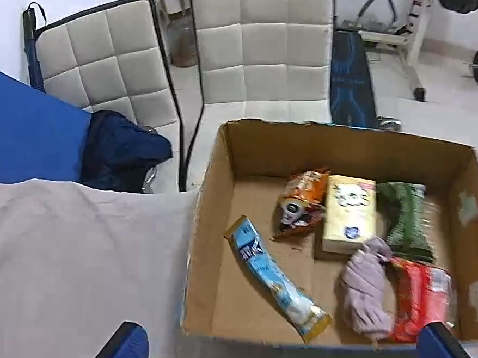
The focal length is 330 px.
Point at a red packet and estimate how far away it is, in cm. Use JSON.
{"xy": [420, 298], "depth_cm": 36.3}
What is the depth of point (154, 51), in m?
0.76
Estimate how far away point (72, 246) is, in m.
0.42
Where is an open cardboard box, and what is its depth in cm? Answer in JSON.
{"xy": [218, 206], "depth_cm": 39.7}
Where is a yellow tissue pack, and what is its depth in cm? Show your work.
Location: (349, 211)
Edges: (347, 254), (355, 178)
Size in the image = √((355 − 347)² + (254 − 178)²) = 76 px
Real size ≈ 9.9 cm
Depth = focal length × real size ÷ size in the image = 330 × 9.9 ÷ 76 = 43.0 cm
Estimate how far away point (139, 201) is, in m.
0.46
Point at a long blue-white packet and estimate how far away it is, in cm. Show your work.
Location: (275, 279)
Edges: (233, 226), (319, 333)
Size in the image = √((319 − 233)² + (333 − 226)²) = 137 px
Real size ≈ 16.7 cm
Depth = focal length × real size ÷ size in the image = 330 × 16.7 ÷ 137 = 40.2 cm
